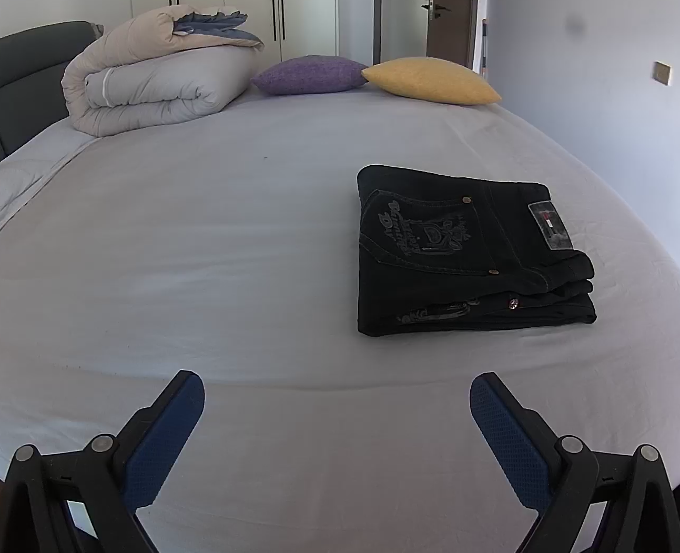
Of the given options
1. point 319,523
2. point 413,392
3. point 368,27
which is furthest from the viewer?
point 368,27

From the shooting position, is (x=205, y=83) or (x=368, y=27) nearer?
(x=205, y=83)

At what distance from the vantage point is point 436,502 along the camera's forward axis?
172mm

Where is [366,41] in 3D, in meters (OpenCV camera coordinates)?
(0.250, -2.187, 2.443)

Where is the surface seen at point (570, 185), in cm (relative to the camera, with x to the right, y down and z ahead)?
(45.3, -18.1, 50.2)

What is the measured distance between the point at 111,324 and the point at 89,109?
1.08m

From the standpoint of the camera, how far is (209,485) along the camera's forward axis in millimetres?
179

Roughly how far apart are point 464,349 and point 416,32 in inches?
126.95

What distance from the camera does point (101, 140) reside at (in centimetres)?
84.7

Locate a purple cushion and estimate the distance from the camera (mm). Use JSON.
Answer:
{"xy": [310, 74], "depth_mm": 946}

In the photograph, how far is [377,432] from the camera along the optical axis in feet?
0.70

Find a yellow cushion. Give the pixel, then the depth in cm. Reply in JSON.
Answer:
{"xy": [436, 80], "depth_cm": 83.5}

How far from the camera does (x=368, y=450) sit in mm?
204

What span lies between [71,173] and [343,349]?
92.0 cm

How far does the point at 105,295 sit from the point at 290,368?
253mm

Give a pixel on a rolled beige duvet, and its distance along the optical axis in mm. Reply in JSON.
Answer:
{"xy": [157, 74], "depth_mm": 729}

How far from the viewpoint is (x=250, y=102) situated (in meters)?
0.94

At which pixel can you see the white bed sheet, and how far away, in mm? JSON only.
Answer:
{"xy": [189, 258], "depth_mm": 362}

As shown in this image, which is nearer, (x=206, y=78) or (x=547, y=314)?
(x=547, y=314)

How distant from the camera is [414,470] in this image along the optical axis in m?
0.19

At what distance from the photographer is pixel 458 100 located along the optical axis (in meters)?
0.86
